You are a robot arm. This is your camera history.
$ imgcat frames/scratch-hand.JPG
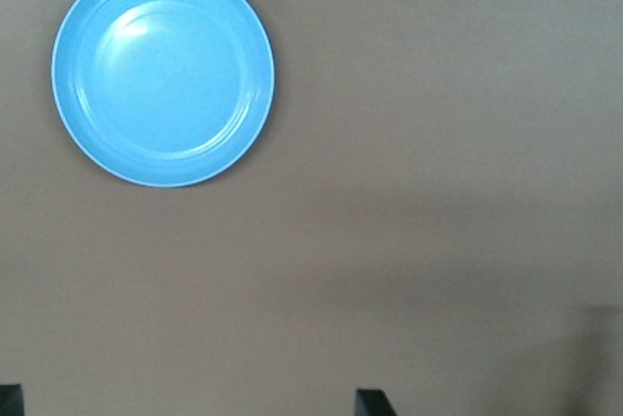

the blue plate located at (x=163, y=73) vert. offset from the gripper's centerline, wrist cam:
132 millimetres up
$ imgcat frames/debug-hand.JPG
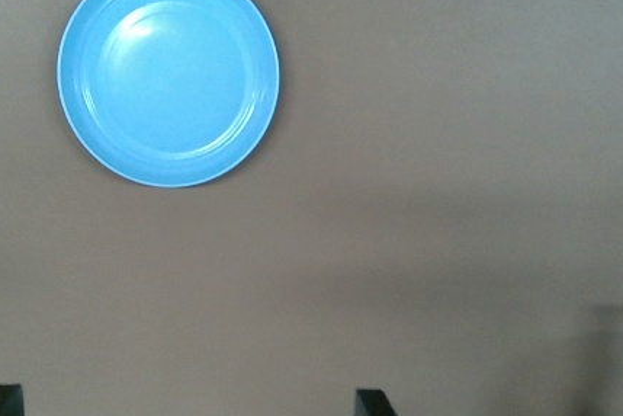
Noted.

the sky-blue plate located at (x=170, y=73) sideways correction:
42 millimetres to the left
